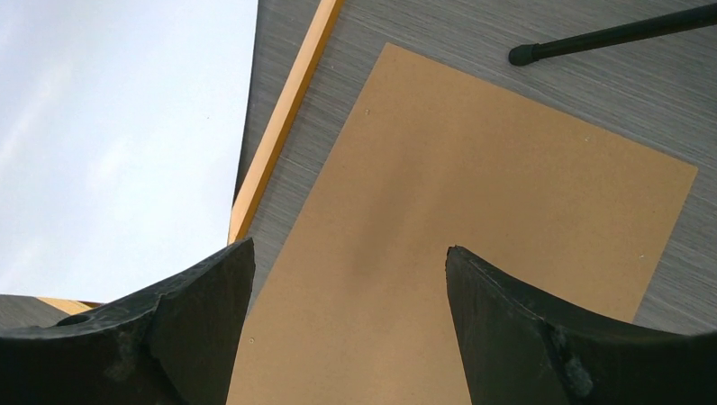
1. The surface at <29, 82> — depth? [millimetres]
Roughly 431 millimetres.
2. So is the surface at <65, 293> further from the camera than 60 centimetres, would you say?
no
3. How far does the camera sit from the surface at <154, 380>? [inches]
3.0 inches or so.
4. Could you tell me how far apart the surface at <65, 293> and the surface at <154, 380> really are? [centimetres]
roughly 41.4 centimetres
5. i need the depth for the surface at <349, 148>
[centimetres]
It's about 37.9 centimetres away.
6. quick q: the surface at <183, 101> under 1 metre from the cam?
yes
